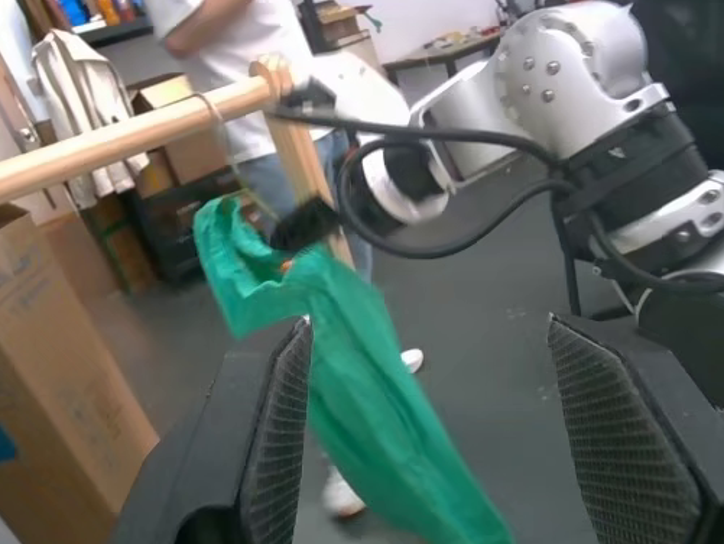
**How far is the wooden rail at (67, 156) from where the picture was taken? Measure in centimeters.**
44.0 centimeters

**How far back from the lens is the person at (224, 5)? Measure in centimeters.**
121.9 centimeters

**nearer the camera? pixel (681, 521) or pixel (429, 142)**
pixel (681, 521)

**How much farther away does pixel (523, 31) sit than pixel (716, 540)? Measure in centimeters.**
20.1 centimeters

